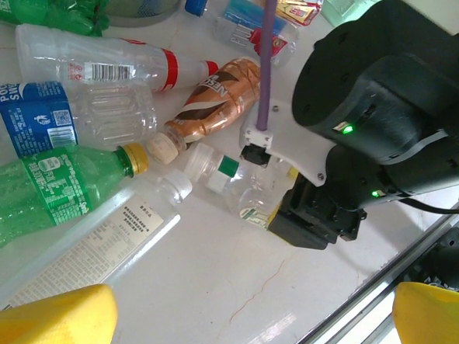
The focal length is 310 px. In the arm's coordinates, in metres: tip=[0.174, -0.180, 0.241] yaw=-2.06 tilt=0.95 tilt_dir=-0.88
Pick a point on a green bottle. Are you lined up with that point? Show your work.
Green bottle: at (49, 188)
Going straight down, the gripper lands at: (140, 312)
Offset right in the picture ≈ -0.086 m
Offset up in the picture ≈ 0.085 m
Picture right, in the arm's axes = (cos(yaw), sin(yaw)) = (cos(-2.06), sin(-2.06)) = (-0.470, -0.883)
Picture up, in the arm's axes = (-sin(yaw), cos(yaw)) = (0.883, -0.470)
Move = offset right · picture right + offset up · picture up = -0.086 · (-0.470, -0.883) + 0.085 · (0.883, -0.470) = (0.115, 0.036) m
New position = tip + move = (0.174, -0.180) + (0.115, 0.036) = (0.289, -0.144) m
Distance to move = √(0.115² + 0.036²) = 0.121 m
Lined up (within 0.02 m)? 0.121 ≥ 0.02, so no
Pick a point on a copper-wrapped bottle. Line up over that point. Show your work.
Copper-wrapped bottle: at (230, 91)
Going straight down, the gripper lands at: (140, 312)
Offset right in the picture ≈ 0.058 m
Offset up in the picture ≈ 0.226 m
Picture right, in the arm's axes = (cos(yaw), sin(yaw)) = (cos(-2.06), sin(-2.06)) = (-0.470, -0.883)
Picture up, in the arm's axes = (-sin(yaw), cos(yaw)) = (0.883, -0.470)
Move = offset right · picture right + offset up · picture up = 0.058 · (-0.470, -0.883) + 0.226 · (0.883, -0.470) = (0.172, -0.157) m
New position = tip + move = (0.174, -0.180) + (0.172, -0.157) = (0.346, -0.337) m
Distance to move = √(0.172² + (-0.157)²) = 0.233 m
Lined up before moving (within 0.02 m)? 0.233 ≥ 0.02, so no
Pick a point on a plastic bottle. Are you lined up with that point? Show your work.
Plastic bottle: at (52, 54)
Going straight down, the gripper lands at: (140, 312)
Offset right in the picture ≈ -0.109 m
Offset up in the picture ≈ 0.206 m
Picture right, in the arm's axes = (cos(yaw), sin(yaw)) = (cos(-2.06), sin(-2.06)) = (-0.470, -0.883)
Picture up, in the arm's axes = (-sin(yaw), cos(yaw)) = (0.883, -0.470)
Move = offset right · picture right + offset up · picture up = -0.109 · (-0.470, -0.883) + 0.206 · (0.883, -0.470) = (0.233, -0.001) m
New position = tip + move = (0.174, -0.180) + (0.233, -0.001) = (0.407, -0.181) m
Distance to move = √(0.233² + (-0.001)²) = 0.233 m
Lined up (within 0.02 m)? 0.233 ≥ 0.02, so no
